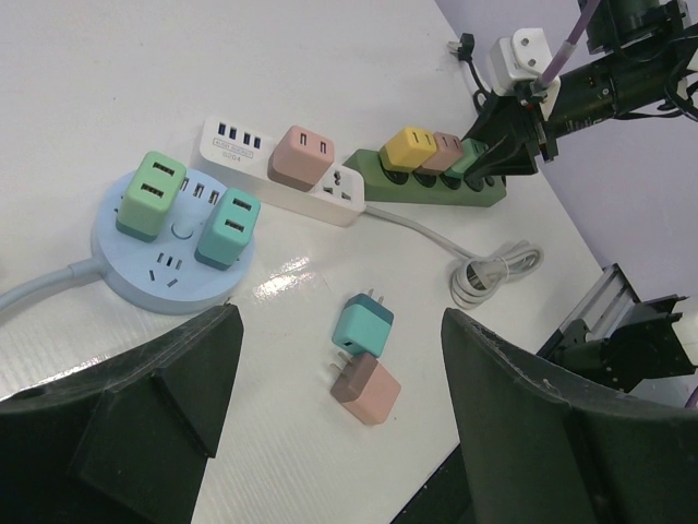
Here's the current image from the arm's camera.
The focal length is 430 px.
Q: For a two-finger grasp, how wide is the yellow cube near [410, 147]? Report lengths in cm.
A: 3.9 centimetres
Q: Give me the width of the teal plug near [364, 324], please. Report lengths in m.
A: 0.043 metres
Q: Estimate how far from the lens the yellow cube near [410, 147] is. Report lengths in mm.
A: 411 millimetres
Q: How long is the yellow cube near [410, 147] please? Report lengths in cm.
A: 5.6 centimetres
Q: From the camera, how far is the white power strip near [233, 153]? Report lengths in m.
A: 0.348 metres
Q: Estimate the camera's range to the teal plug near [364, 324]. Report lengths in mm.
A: 362 millimetres
